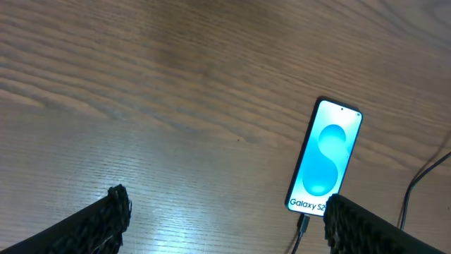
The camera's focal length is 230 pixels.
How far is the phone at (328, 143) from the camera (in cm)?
31.8
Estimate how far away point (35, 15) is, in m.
0.22
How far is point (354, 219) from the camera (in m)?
0.08
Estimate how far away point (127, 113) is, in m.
0.25
